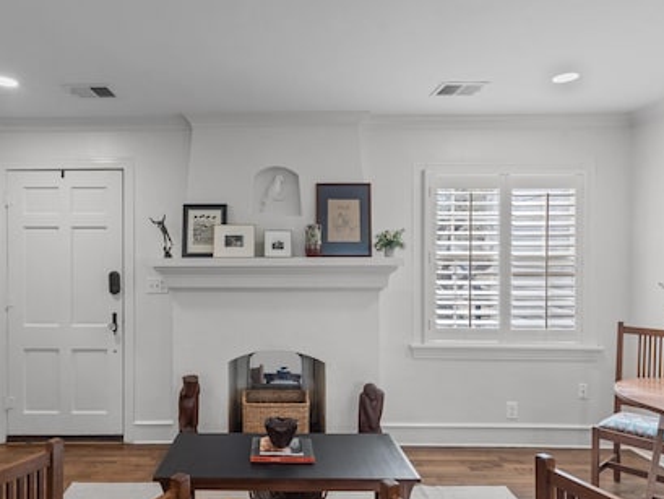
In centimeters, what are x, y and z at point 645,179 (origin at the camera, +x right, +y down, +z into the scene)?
(224, -51, 387)

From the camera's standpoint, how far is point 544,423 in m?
3.96

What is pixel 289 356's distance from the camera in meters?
3.70

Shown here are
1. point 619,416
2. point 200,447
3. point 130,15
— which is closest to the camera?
point 130,15

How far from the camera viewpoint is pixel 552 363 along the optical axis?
395 cm

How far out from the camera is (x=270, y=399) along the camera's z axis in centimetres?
357

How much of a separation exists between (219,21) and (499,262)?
2.74m

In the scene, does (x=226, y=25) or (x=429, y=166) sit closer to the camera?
(x=226, y=25)

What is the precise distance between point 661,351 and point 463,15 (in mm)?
2537

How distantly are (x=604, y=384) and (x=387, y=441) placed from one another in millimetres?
2205

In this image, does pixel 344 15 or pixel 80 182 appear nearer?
pixel 344 15

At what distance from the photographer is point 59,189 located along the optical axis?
3.59 metres

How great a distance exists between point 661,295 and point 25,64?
431cm

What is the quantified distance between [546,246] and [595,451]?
4.82 ft

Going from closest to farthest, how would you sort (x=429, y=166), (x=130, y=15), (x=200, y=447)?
(x=130, y=15) → (x=200, y=447) → (x=429, y=166)

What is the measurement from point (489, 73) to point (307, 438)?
2268 mm

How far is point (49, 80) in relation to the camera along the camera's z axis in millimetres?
2718

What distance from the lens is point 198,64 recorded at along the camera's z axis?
2.57 metres

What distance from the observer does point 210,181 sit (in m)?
3.58

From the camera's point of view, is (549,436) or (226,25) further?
(549,436)

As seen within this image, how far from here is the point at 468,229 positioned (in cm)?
389

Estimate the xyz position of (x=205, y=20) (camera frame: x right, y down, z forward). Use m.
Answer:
(-0.56, -1.00, 2.07)

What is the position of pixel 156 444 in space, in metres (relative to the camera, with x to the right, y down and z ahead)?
(-1.35, 1.49, 3.67)
